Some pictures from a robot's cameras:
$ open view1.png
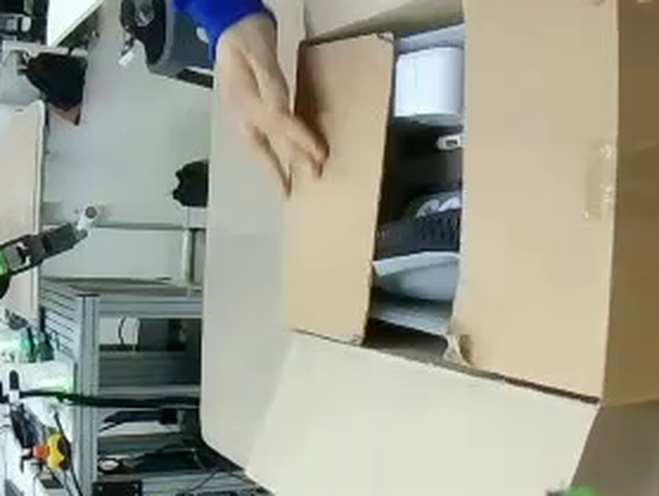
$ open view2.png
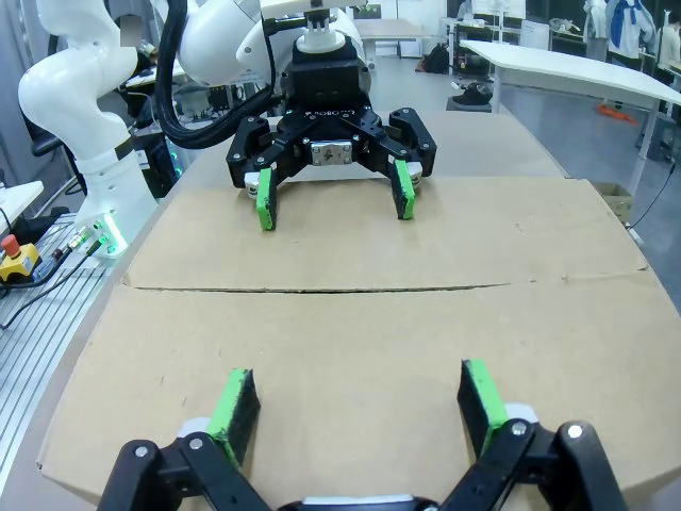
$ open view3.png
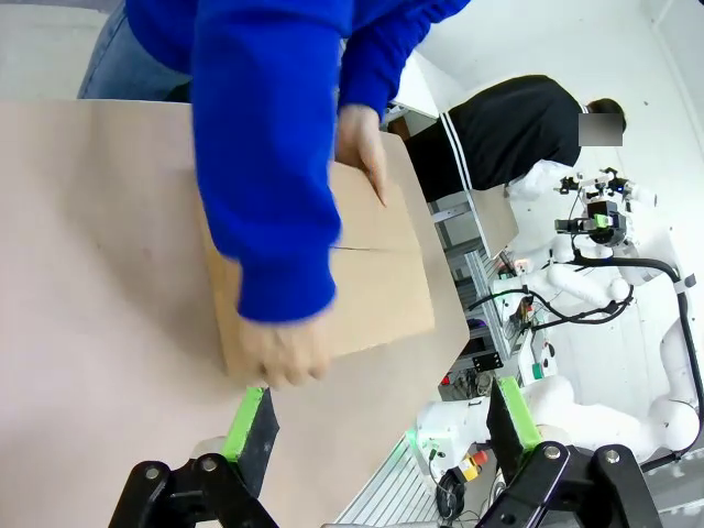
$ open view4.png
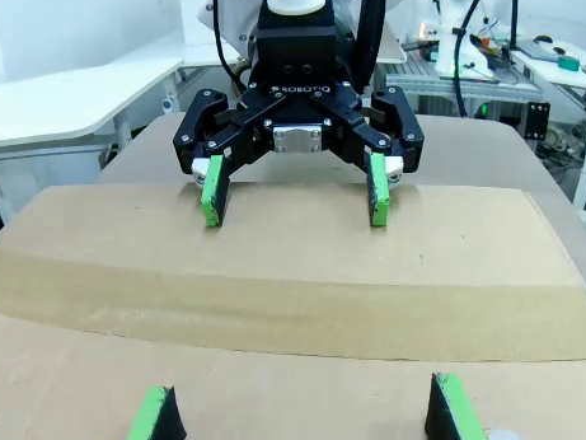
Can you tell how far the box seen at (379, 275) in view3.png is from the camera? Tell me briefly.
It's 544 mm away.
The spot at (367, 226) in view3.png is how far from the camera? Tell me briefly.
550 mm.
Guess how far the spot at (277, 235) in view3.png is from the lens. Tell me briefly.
The spot at (277, 235) in view3.png sits about 298 mm away.
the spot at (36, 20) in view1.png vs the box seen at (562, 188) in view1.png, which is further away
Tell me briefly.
The spot at (36, 20) in view1.png sits farther back.
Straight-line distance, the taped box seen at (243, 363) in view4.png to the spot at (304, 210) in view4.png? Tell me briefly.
Around 121 mm.
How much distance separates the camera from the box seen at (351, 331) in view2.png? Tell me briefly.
Depth: 170 mm.
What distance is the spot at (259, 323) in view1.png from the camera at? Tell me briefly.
999 mm, roughly.
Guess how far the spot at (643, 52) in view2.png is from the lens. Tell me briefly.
It's roughly 3255 mm from the lens.
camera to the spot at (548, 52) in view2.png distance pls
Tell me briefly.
It's roughly 1441 mm from the lens.
